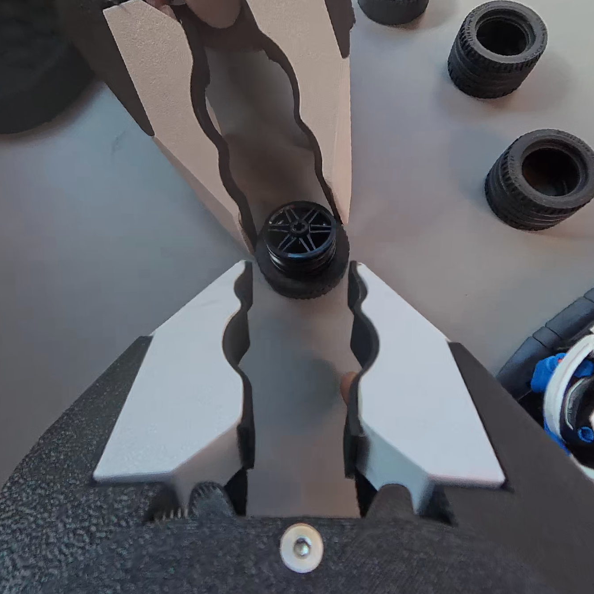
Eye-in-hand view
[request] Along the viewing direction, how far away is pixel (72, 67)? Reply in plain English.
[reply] Roughly 196 mm from the viewpoint.
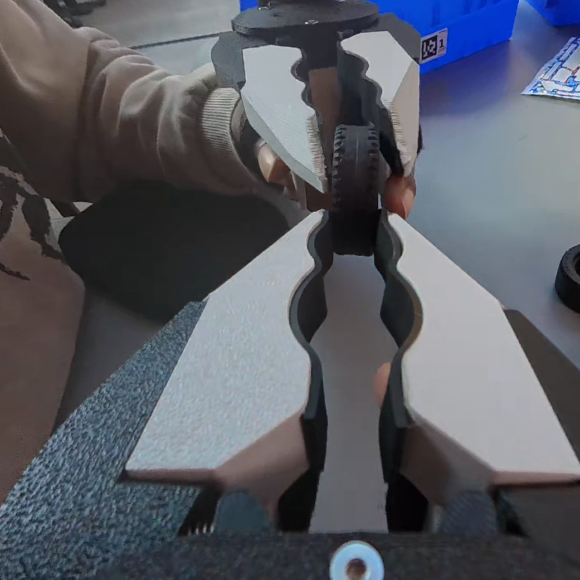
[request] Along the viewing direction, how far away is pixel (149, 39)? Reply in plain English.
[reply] Roughly 3093 mm from the viewpoint.
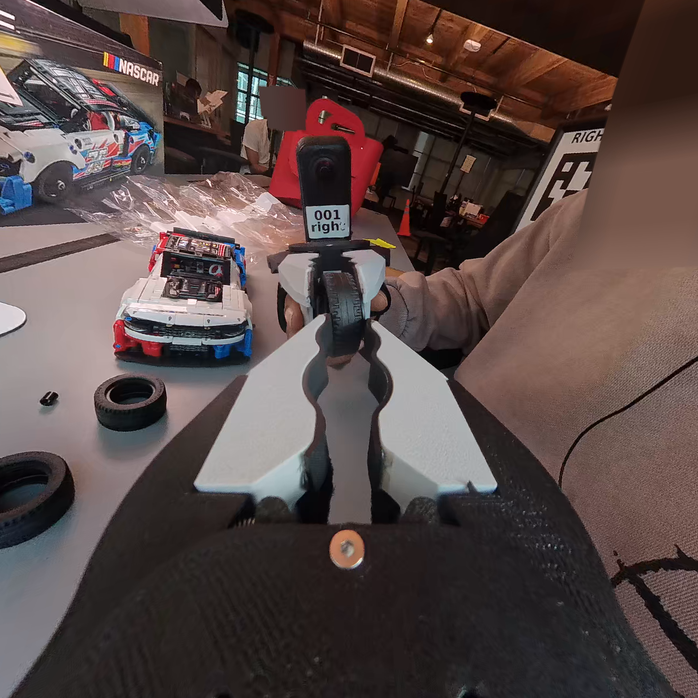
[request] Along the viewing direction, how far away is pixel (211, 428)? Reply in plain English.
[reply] Roughly 77 mm from the viewpoint.
